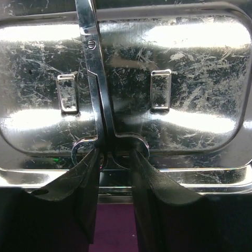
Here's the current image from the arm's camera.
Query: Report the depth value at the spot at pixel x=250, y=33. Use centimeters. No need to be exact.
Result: roughly 12 cm
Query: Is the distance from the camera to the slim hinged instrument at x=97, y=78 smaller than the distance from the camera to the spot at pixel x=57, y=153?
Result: yes
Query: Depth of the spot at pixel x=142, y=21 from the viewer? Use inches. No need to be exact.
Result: roughly 5 in
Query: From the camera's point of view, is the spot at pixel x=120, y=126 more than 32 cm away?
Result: no
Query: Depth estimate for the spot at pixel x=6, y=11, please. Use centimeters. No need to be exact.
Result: roughly 12 cm
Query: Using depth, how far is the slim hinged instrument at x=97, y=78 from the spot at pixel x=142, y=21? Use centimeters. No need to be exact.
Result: roughly 4 cm
